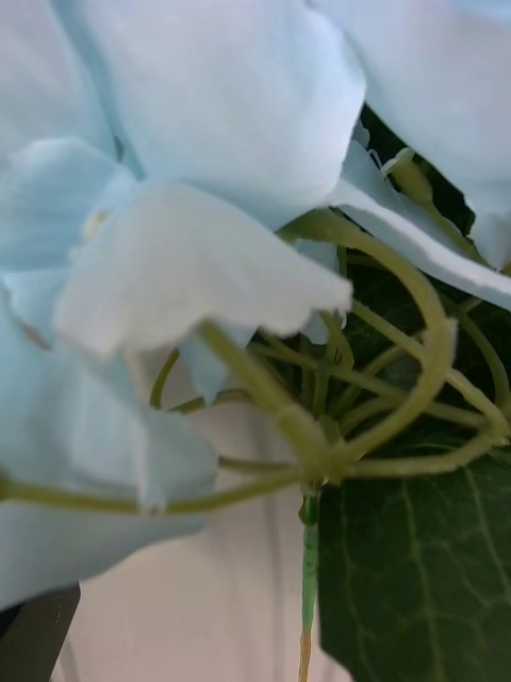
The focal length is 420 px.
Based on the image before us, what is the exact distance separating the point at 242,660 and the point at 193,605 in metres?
0.026

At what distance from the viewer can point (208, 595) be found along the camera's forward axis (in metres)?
0.134

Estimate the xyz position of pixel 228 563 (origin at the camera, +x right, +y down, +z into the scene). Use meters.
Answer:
(-0.007, 0.068, 0.129)

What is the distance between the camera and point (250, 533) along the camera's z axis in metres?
0.124

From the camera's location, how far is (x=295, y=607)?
0.130m

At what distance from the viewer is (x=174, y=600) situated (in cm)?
13.7

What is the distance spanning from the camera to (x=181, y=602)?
13.6 cm

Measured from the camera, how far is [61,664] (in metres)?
0.154

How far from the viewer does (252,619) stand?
0.438 feet

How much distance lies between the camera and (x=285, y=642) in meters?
0.134

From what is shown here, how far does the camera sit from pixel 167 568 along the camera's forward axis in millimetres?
133

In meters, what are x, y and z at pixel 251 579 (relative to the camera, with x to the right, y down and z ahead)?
(0.001, 0.073, 0.129)

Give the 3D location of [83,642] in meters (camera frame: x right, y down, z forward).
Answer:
(-0.060, 0.108, 0.149)
